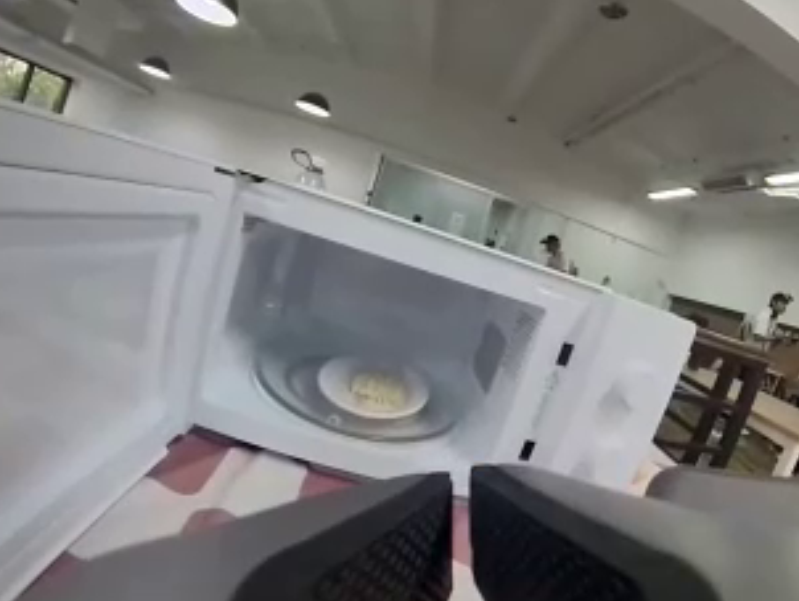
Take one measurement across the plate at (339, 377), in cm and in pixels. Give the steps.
Physical size: about 12.2 cm
Edge pixels: (319, 380), (426, 400)
Apparent size = sqrt((426 - 319)^2 + (400 - 380)^2) = 109 px
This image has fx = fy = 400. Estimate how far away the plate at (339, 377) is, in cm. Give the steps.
Distance from the camera = focal length * physical size / apparent size = 400 * 12.2 / 109 = 44.8 cm
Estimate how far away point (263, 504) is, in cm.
28.6
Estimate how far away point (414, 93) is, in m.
4.09
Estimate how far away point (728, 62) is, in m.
2.25
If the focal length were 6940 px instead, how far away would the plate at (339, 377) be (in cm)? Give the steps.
Distance from the camera = focal length * physical size / apparent size = 6940 * 12.2 / 109 = 776.8 cm
